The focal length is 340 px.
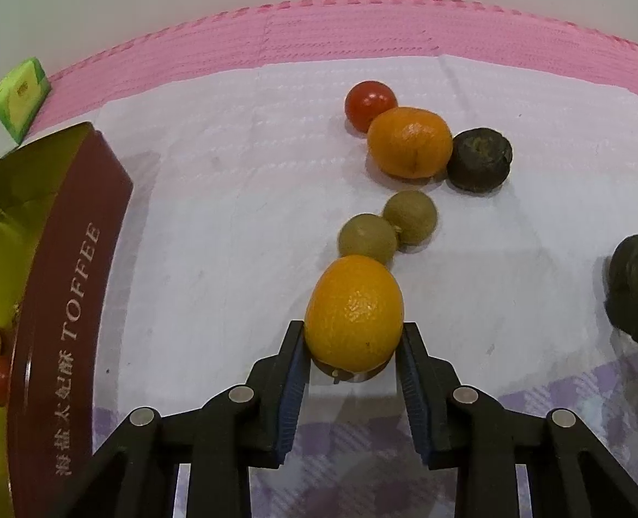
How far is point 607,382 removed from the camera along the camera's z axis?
102 millimetres

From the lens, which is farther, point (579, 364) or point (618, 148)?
point (618, 148)

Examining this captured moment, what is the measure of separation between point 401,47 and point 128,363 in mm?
293

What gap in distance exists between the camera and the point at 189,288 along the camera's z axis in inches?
5.79

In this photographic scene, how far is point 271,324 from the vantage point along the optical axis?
13.6 centimetres

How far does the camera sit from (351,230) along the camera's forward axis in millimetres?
131

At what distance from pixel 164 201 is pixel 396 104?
0.14 m

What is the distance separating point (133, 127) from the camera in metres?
0.22

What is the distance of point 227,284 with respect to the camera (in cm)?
14.7

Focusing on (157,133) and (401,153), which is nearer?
(401,153)

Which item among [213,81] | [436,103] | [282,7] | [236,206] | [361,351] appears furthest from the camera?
[282,7]

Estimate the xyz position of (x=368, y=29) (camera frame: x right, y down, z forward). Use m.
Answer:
(0.041, -0.211, 0.255)

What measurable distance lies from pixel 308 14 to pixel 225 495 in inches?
14.79

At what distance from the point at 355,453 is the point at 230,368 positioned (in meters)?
0.06

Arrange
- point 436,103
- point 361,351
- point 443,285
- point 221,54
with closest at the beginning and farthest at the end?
point 361,351 < point 443,285 < point 436,103 < point 221,54

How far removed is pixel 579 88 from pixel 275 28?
0.30 meters

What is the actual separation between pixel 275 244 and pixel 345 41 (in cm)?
20.6

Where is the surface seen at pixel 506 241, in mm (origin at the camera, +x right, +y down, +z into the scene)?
(90, -8, 143)

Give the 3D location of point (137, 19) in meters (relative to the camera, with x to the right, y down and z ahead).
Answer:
(-0.239, -0.292, 0.295)

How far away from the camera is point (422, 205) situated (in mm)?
133

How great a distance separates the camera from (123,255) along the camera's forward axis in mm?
160

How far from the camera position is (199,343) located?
5.28 inches

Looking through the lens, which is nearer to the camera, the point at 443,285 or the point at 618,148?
the point at 443,285
